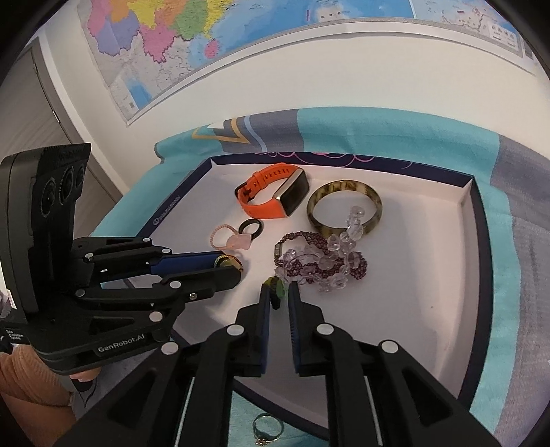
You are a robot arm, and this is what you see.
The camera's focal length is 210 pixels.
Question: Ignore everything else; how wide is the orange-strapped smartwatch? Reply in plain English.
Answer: Best guess: 62 millimetres.

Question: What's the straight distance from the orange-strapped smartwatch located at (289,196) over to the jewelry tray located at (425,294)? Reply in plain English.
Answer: ~126 millimetres

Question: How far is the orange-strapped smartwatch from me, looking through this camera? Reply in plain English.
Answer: That's 171 millimetres.

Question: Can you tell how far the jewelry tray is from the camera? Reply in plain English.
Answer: Roughly 103 millimetres.

